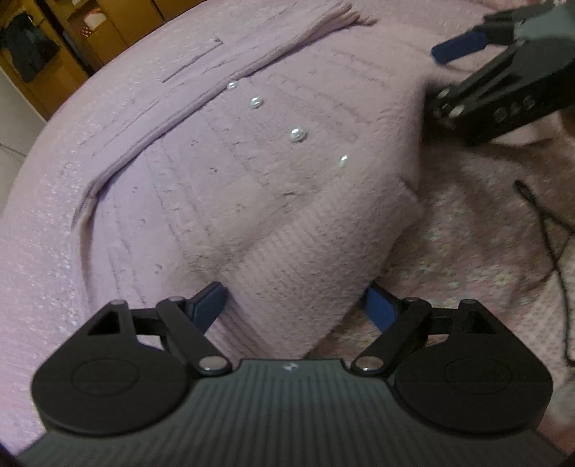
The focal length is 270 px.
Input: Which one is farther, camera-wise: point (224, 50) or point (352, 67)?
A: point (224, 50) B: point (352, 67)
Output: A
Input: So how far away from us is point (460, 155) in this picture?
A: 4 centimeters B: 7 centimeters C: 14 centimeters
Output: C
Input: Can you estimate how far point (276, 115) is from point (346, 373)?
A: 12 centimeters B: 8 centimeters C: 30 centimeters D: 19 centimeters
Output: D
